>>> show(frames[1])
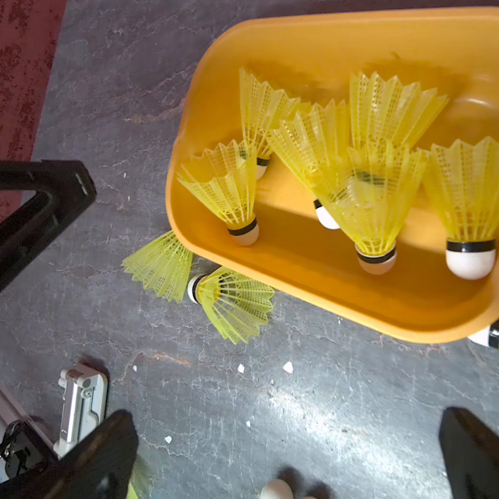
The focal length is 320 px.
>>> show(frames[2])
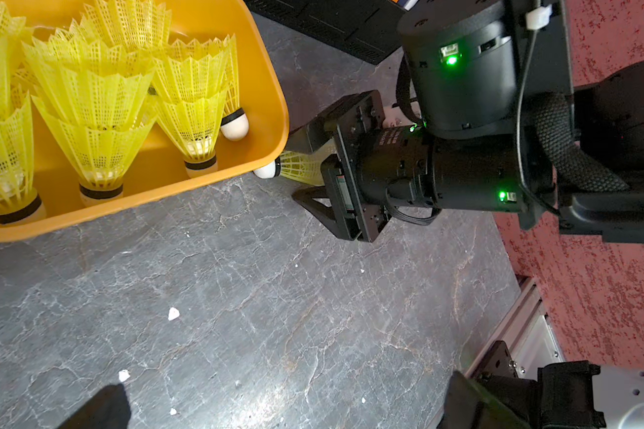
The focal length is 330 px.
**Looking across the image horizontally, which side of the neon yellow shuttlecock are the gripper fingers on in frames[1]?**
left

